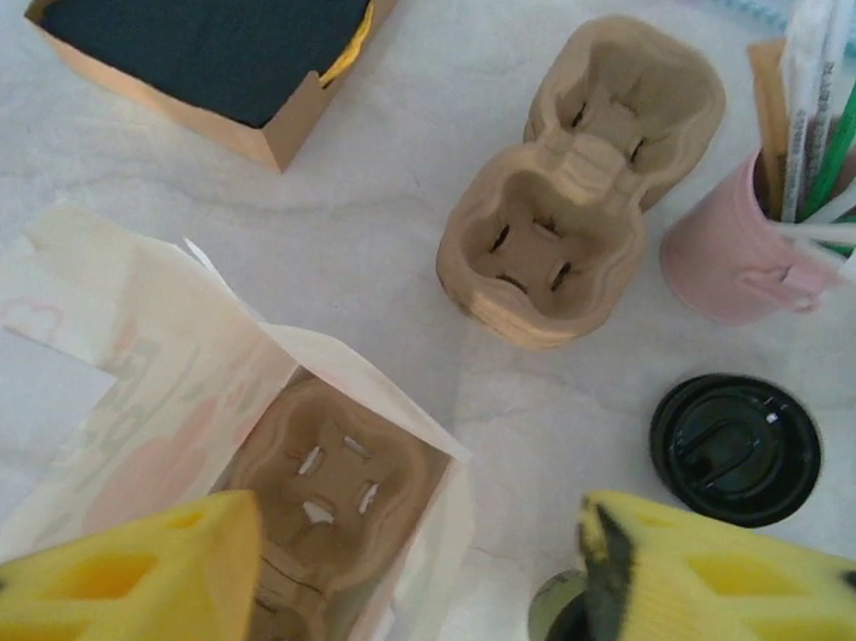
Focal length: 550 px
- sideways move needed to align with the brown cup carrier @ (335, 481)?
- 0.051 m left
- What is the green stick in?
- The green stick is in the pink bucket-like container.
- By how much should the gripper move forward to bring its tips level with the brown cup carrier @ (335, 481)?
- 0.207 m
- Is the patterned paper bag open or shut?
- The patterned paper bag is open.
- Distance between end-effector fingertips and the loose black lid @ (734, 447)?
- 0.324 m
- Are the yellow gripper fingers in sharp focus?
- No, the yellow gripper fingers look blurry.
